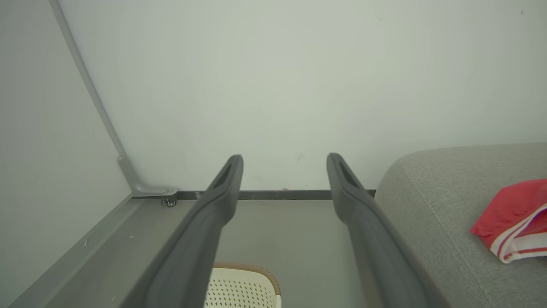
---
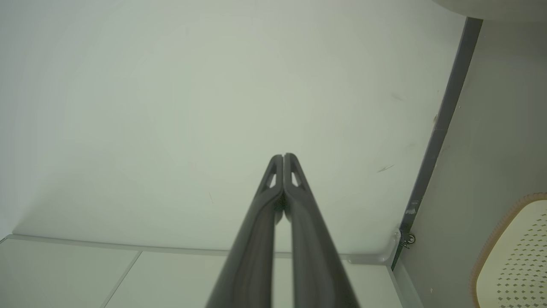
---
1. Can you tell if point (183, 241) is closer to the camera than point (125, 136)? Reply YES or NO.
NO
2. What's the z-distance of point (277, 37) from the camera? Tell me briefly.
Around 58 centimetres.
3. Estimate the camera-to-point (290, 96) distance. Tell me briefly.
Somewhere near 67 centimetres.
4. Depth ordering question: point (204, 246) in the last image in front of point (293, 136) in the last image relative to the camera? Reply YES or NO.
NO
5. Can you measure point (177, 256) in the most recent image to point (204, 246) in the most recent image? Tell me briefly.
It's about 13 centimetres.
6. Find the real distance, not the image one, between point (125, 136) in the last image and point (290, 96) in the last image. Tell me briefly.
Roughly 61 centimetres in a straight line.
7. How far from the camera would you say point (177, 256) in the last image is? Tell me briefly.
100 centimetres or so.
